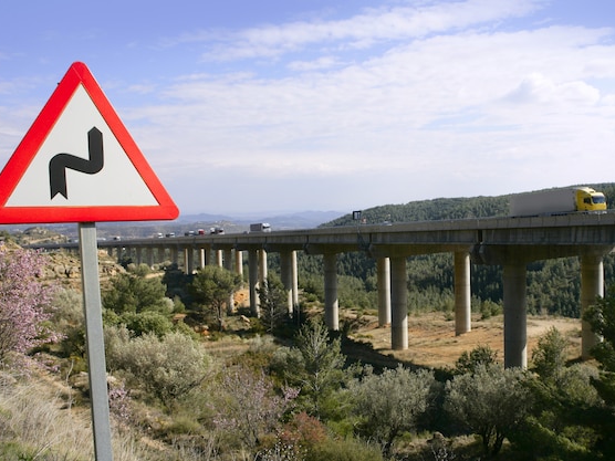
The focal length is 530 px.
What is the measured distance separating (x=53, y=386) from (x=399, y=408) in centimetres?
1182

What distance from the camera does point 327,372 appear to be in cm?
2051

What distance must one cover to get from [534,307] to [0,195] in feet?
266

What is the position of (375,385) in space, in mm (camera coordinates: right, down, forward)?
(2690, 6121, 21055)

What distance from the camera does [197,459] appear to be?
7.95 meters

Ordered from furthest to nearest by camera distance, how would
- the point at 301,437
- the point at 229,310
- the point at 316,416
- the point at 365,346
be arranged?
the point at 229,310
the point at 365,346
the point at 316,416
the point at 301,437

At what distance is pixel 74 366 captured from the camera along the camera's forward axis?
2163 centimetres

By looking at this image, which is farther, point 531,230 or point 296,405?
point 531,230

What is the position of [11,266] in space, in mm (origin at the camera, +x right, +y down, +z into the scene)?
(-7403, 915, 13414)

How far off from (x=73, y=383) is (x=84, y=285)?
18351mm

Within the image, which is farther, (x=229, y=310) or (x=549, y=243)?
(x=229, y=310)

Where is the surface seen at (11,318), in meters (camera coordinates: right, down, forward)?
(-7.26, 2.17, 13.15)

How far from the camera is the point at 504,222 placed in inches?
1111

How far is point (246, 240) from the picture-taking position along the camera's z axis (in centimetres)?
6259

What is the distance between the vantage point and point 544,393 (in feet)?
55.6

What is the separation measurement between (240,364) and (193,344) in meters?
4.08

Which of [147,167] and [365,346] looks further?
[365,346]

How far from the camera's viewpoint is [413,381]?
21.7 m

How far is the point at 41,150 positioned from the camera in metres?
3.27

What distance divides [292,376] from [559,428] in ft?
31.3

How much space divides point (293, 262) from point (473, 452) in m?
38.4

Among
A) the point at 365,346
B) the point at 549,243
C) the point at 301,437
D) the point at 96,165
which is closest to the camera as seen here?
the point at 96,165

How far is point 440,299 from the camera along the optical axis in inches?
3045
